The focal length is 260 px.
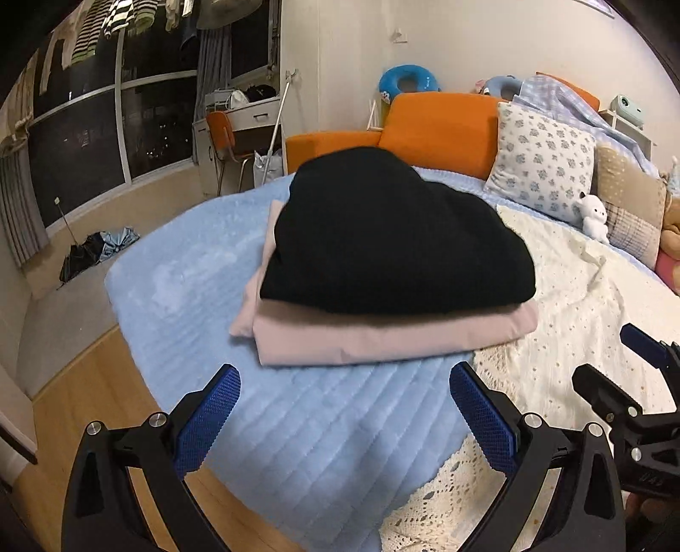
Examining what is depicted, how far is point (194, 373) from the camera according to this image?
20.7 cm

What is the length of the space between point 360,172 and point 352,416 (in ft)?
0.685

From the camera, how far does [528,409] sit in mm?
173

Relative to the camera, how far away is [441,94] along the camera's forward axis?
0.846 metres

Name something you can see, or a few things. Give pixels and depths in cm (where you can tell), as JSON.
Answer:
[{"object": "orange headboard", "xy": [442, 127], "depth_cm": 84.7}, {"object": "bed", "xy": [178, 271], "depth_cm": 33.0}, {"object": "orange chair", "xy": [221, 131], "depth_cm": 143.4}, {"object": "wide window", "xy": [106, 140]}, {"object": "wooden floor", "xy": [85, 382]}]

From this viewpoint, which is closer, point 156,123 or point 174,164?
point 156,123

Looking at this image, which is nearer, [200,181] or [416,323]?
[416,323]

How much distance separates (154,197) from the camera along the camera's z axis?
1.653m

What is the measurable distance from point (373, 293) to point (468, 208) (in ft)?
0.467

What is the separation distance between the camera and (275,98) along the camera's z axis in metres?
1.142

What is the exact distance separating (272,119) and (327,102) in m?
0.418

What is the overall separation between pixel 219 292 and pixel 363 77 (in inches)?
57.06

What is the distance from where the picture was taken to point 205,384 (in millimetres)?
199

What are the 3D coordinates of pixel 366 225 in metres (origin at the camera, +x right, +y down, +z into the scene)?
(0.018, -0.051, 0.191)

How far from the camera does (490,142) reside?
2.481 feet

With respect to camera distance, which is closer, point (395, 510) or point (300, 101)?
point (395, 510)

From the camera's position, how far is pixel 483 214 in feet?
0.754

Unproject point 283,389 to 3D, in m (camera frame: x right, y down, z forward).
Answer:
(-0.049, 0.082, 0.204)
